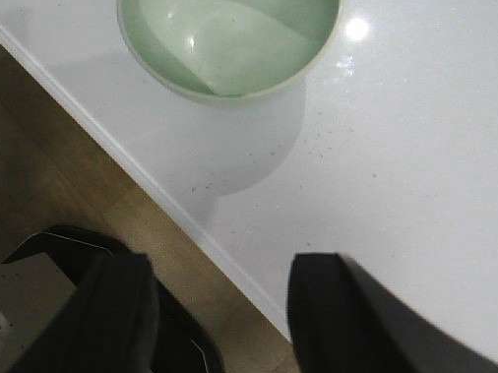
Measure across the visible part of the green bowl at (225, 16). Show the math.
Physical size ≈ 12.7 cm
Edge pixels: (118, 16), (336, 16)
Size in pixels = 336 - 118 = 218 px
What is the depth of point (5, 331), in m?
0.690
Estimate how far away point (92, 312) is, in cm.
8.9
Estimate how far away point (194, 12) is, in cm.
33.1
